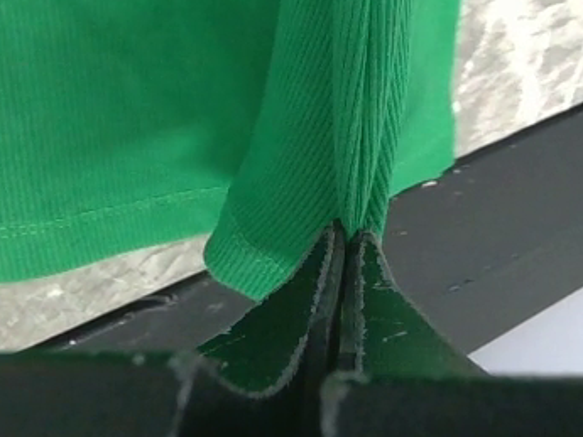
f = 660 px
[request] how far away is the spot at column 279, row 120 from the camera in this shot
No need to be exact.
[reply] 0.17m
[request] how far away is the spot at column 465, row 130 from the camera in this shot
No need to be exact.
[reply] 0.25m
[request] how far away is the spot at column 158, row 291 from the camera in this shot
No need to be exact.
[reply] 0.23m
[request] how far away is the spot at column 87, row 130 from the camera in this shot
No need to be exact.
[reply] 0.18m
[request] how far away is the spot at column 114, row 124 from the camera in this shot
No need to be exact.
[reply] 0.18m
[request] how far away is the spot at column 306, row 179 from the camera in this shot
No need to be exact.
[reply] 0.16m
